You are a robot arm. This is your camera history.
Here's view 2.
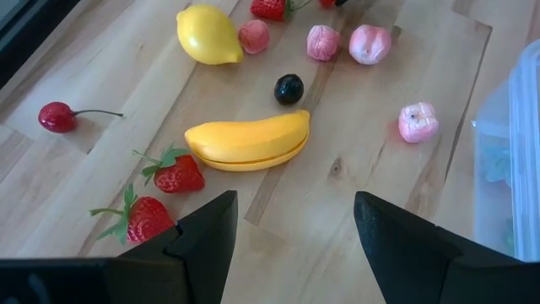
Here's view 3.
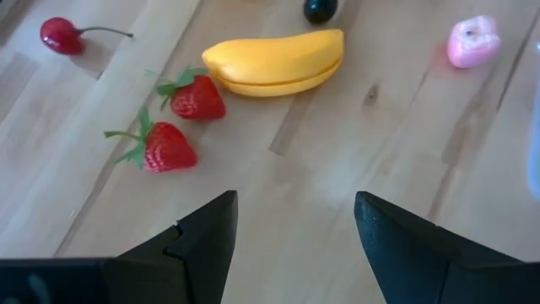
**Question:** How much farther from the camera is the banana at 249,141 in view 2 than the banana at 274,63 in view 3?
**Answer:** 0.025 m.

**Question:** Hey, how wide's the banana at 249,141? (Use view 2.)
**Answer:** 0.035 m.

